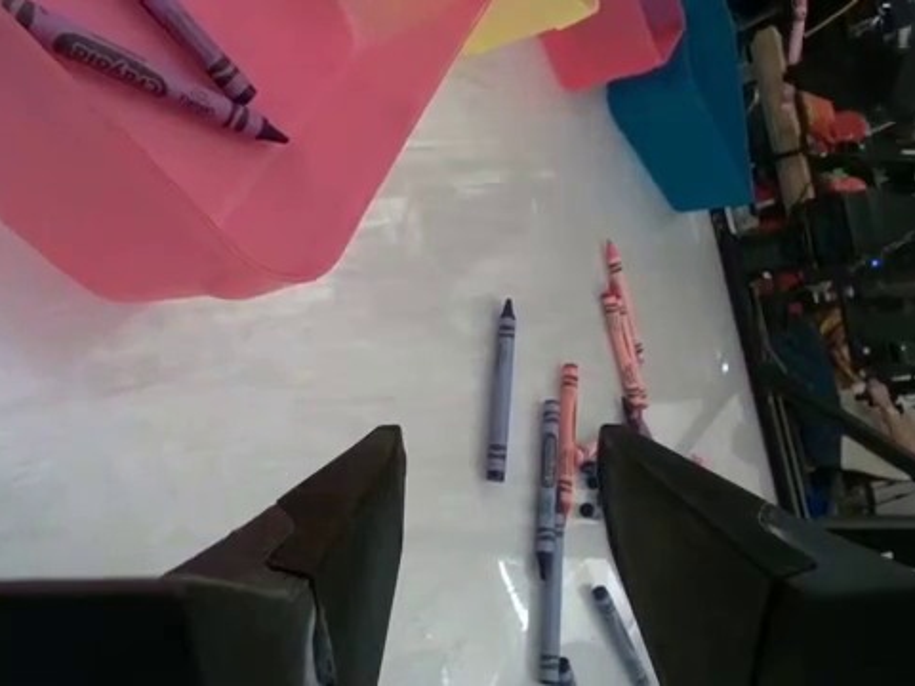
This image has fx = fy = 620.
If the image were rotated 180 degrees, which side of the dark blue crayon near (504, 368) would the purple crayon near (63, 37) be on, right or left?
right
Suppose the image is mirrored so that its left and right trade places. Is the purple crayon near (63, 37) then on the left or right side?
right
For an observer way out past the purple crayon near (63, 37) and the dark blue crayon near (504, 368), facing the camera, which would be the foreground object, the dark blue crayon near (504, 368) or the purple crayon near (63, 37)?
the dark blue crayon
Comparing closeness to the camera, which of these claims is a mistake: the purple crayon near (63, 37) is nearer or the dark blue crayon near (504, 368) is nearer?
the dark blue crayon is nearer
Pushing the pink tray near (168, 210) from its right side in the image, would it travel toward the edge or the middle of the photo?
the edge
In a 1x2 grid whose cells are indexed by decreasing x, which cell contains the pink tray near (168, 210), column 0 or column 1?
column 1
